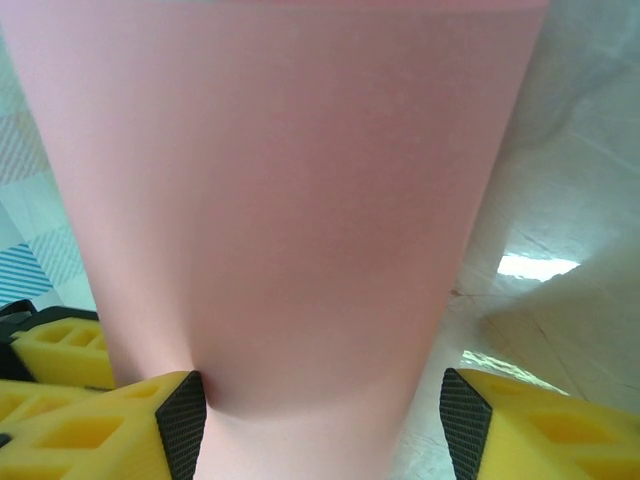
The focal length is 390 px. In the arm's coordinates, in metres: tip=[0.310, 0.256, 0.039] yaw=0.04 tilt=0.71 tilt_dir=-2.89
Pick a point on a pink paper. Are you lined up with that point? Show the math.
Pink paper: at (272, 167)
Where the gripper would land if lowered straight down: (345, 363)
Error right in the image ≈ -0.017 m
Error up in the image ≈ 0.049 m
Image right, in the arm's axes = (cos(yaw), sin(yaw)) = (cos(0.04), sin(0.04)) = (0.999, 0.040)
Image up, in the arm's axes = (-sin(yaw), cos(yaw)) = (-0.040, 0.999)
Move = error right × image right + error up × image up = -0.017 × (0.999, 0.040) + 0.049 × (-0.040, 0.999) = (-0.019, 0.048) m
Goal = tip + move = (0.310, 0.256) + (-0.019, 0.048) = (0.291, 0.304) m
Length of the move = √((-0.019)² + 0.048²) = 0.052 m
Lined up (within 0.02 m)? 0.052 ≥ 0.02, so no
